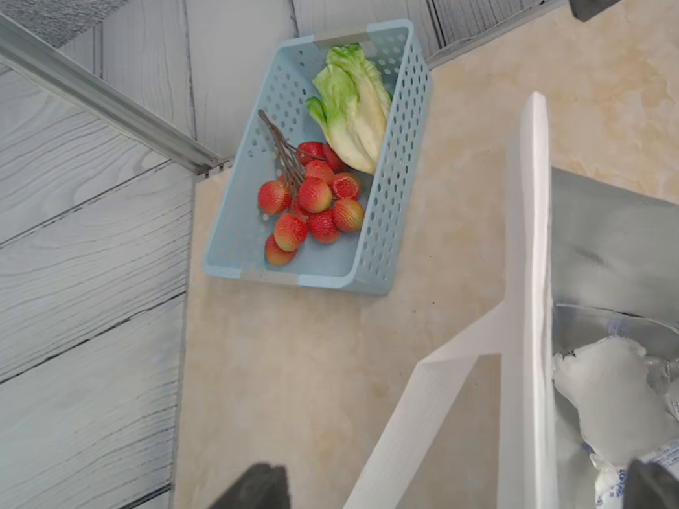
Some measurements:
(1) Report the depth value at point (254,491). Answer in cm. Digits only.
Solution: 9
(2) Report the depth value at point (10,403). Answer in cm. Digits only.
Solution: 50
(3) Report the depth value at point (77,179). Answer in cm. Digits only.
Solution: 61
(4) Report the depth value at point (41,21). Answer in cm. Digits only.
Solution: 58
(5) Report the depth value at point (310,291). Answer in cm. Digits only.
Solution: 53
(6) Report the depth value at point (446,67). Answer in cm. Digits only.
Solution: 51
